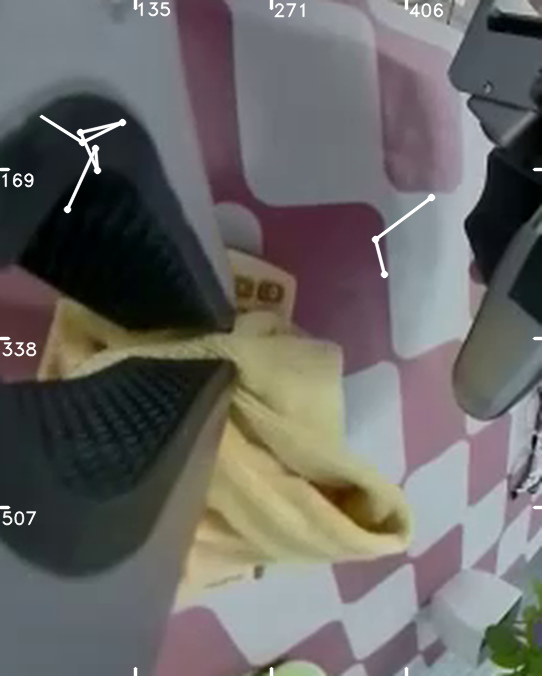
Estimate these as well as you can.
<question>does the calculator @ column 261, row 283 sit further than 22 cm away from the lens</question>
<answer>No.</answer>
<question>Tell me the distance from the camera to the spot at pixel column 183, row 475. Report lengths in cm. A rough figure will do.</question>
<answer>Roughly 8 cm.</answer>
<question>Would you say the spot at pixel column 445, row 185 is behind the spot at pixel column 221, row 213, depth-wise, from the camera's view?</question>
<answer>Yes.</answer>
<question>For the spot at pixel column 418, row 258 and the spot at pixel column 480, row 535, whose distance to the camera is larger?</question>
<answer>The spot at pixel column 480, row 535 sits farther back.</answer>
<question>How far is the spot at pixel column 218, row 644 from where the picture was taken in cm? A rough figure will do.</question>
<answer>The spot at pixel column 218, row 644 sits about 19 cm away.</answer>
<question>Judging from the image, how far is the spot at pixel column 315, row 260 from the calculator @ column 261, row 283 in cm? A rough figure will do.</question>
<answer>~4 cm</answer>
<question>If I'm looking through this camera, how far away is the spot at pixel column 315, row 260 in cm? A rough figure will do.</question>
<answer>About 17 cm.</answer>
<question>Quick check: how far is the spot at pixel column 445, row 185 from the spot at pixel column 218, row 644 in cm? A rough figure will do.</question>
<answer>roughly 29 cm</answer>
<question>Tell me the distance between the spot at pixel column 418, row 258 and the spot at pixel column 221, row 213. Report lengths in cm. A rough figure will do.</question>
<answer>That's roughly 11 cm.</answer>
